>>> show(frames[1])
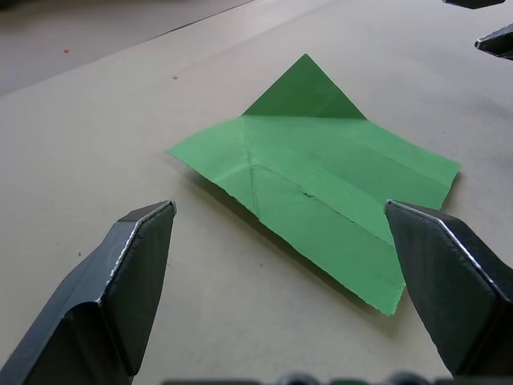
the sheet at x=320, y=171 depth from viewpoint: 0.190 m
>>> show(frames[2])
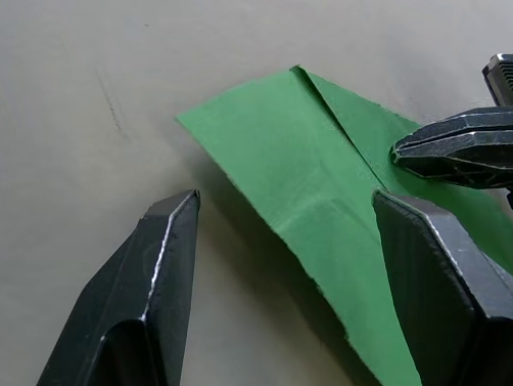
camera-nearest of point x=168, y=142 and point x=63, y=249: Point x=63, y=249
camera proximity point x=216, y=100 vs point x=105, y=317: Point x=105, y=317
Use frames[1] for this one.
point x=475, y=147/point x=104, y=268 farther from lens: Point x=475, y=147
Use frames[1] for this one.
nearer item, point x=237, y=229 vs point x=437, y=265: Point x=437, y=265
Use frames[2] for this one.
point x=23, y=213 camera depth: 0.094 m
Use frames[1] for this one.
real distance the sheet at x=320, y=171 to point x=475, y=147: 0.116 m
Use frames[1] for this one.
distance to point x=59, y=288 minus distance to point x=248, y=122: -0.153 m
